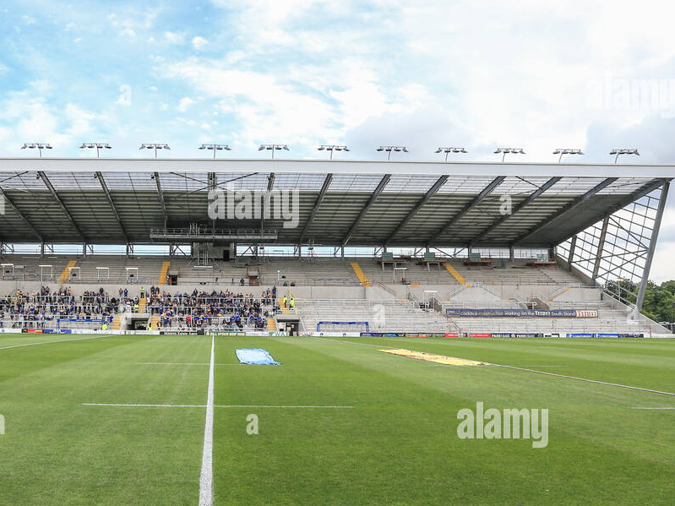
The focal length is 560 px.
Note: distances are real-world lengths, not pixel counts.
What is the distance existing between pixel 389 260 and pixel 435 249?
21.3 ft

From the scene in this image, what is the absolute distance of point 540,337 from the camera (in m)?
47.8

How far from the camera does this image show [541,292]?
6672cm

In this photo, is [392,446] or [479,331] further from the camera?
[479,331]

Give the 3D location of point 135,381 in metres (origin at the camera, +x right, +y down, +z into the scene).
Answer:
(-4.50, 2.87, 11.92)

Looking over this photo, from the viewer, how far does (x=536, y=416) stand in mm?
9064

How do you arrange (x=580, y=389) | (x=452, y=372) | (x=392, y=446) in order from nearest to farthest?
(x=392, y=446) < (x=580, y=389) < (x=452, y=372)

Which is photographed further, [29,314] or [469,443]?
[29,314]

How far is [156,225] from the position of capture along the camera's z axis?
201 feet

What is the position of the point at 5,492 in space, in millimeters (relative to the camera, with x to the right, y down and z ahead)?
(-2717, 1967, 4241)

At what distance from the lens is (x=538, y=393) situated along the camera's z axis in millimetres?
11899

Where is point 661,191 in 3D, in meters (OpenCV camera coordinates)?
(29.96, -5.85, 57.56)

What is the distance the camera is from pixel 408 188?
54004mm

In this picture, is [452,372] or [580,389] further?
[452,372]

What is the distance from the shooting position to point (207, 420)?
7.92 m

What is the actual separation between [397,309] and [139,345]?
35.4m

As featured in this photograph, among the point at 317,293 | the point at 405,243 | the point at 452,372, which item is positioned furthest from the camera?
the point at 405,243

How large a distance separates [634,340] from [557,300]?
20.5 metres

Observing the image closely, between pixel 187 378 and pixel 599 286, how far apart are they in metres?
65.1

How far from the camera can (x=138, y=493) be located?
14.5 ft

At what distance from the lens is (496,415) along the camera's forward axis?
8.96 metres

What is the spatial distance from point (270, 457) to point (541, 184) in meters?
53.0

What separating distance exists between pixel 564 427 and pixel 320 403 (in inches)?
147
